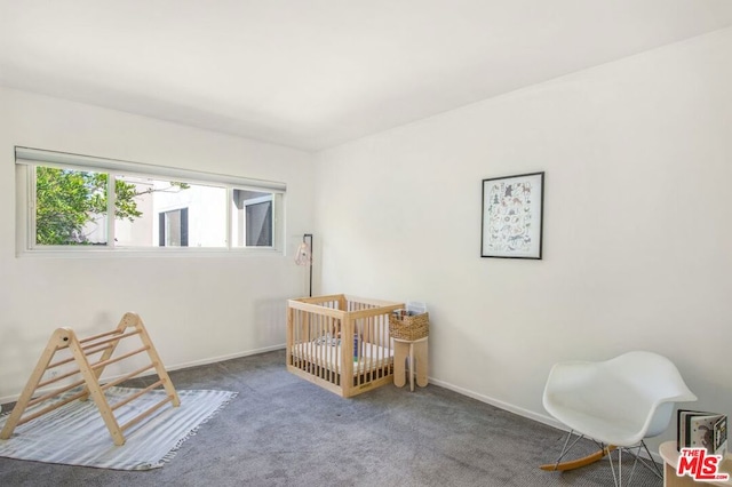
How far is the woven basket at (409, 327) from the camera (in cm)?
326.8
